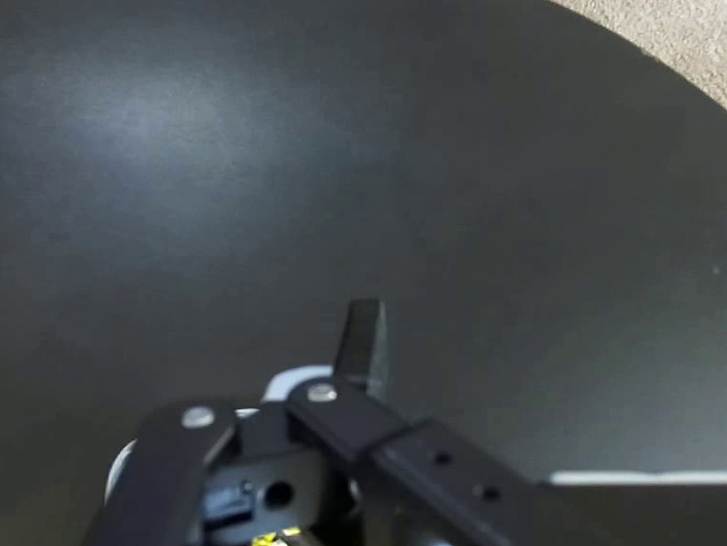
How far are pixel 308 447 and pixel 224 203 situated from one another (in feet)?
1.237

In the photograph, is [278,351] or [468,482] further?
[278,351]

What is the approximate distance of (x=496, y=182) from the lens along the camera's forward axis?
468 millimetres

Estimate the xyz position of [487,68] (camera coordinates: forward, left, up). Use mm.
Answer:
(454, -83, 136)

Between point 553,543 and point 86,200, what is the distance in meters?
0.453

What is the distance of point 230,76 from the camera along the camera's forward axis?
1.499 feet

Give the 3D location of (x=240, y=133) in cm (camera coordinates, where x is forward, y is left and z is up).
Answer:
(46.4, 7.8, 9.0)

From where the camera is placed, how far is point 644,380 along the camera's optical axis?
494 mm

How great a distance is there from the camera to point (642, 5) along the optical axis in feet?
3.662

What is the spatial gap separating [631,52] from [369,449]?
432 millimetres

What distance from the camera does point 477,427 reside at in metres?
0.503

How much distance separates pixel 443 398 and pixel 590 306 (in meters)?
0.124

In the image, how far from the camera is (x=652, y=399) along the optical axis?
497 millimetres

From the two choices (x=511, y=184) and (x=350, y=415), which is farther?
(x=511, y=184)

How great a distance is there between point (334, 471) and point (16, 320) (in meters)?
0.441

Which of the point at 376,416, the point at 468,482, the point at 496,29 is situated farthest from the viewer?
the point at 496,29

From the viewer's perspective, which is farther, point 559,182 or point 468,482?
point 559,182

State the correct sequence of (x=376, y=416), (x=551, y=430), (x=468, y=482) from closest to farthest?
(x=468, y=482) < (x=376, y=416) < (x=551, y=430)

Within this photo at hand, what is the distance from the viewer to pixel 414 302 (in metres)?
0.486

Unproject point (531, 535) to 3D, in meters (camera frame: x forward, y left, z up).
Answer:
(0.074, -0.018, -0.028)

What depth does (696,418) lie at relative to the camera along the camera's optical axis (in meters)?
0.499

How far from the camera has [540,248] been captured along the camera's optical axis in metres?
0.477

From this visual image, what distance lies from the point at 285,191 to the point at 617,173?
0.227 meters
